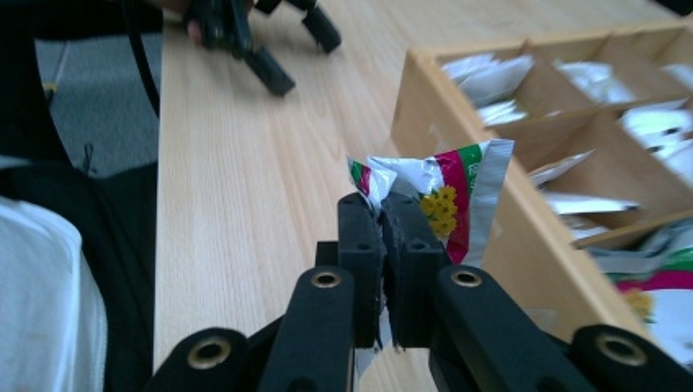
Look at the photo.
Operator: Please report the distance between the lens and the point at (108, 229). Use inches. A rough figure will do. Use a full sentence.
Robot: From the look of it, the point at (108, 229) is 11 inches from the camera.
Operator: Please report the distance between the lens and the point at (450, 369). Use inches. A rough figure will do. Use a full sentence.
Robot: From the look of it, the point at (450, 369) is 3 inches from the camera.
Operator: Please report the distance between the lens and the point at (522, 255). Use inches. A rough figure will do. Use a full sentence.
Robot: From the look of it, the point at (522, 255) is 6 inches from the camera.
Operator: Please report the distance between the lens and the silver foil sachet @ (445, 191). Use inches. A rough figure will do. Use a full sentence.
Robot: From the look of it, the silver foil sachet @ (445, 191) is 4 inches from the camera.
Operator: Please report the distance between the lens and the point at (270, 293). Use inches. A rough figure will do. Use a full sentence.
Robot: From the look of it, the point at (270, 293) is 8 inches from the camera.
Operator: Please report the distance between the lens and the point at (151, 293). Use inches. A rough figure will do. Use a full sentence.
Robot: From the look of it, the point at (151, 293) is 10 inches from the camera.
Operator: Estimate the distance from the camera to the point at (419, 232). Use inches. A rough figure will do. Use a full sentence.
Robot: Measured from the camera, the point at (419, 232) is 3 inches away.
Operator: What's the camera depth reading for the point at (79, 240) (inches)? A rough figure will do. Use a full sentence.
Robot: From where the picture was taken, the point at (79, 240) is about 10 inches away.
